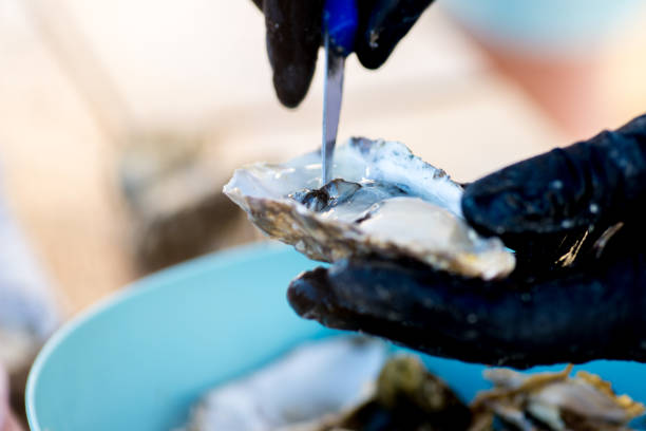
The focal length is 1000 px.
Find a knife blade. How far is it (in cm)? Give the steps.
Position in the image: (330, 106)
Opposite edges: (326, 183), (328, 33)
Apparent size = √((328 - 326)² + (183 - 33)²) = 150 px
True size ≈ 4.8 cm
Distance = focal length × true size / apparent size = 1000 × 4.8 / 150 = 32.0 cm
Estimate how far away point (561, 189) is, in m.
0.28
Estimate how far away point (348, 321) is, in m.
0.29
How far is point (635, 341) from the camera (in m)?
0.28
